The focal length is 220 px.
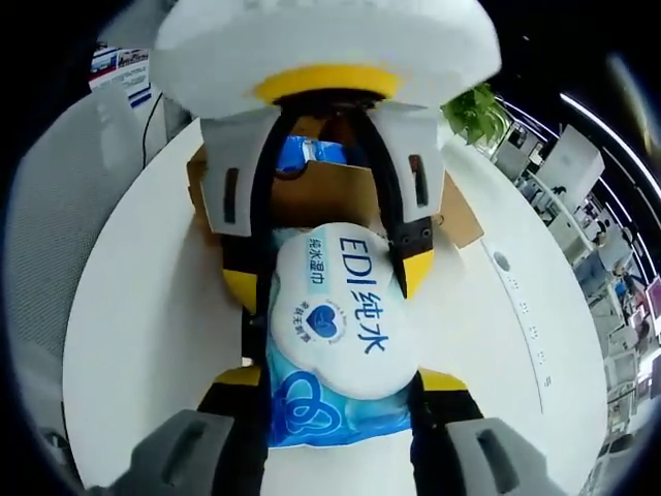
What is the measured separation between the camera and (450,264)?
0.247m

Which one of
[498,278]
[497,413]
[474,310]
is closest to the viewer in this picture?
[497,413]

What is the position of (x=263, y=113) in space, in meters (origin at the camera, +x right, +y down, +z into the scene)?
(-0.028, -0.056, 0.061)

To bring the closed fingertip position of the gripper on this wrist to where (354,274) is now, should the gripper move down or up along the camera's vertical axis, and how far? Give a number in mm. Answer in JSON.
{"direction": "up", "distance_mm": 51}

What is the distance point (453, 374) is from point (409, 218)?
154mm

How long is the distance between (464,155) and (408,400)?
84.7 centimetres

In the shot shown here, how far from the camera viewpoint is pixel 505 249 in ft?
1.038

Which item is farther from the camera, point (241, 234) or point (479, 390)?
point (479, 390)

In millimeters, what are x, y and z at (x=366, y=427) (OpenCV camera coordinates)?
(13, 79, 86)

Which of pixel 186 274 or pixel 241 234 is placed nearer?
pixel 241 234

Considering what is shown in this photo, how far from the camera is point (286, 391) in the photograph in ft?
0.277

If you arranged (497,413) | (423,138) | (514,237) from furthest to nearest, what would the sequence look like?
(514,237)
(497,413)
(423,138)

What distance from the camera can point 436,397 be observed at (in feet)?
0.235

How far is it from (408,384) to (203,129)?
0.148 meters

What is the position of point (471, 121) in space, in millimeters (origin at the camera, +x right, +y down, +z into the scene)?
(349, -388, 403)

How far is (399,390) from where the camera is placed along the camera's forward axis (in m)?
0.090

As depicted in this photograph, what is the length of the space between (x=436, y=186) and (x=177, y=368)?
204 millimetres

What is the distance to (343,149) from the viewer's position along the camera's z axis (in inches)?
9.58

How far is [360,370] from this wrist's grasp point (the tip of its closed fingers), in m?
0.040

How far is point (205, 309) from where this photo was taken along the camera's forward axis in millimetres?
149

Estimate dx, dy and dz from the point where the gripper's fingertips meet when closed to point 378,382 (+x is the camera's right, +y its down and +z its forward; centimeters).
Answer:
(0.6, -0.3, -4.0)

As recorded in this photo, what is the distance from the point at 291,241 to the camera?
12.7 centimetres

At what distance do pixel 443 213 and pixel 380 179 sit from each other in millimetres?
121

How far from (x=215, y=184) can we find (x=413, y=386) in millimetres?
133

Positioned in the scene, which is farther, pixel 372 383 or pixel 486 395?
pixel 486 395

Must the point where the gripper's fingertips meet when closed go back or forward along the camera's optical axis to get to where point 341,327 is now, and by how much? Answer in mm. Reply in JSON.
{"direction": "back", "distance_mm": 29}

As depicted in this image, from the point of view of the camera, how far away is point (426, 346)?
0.176 m
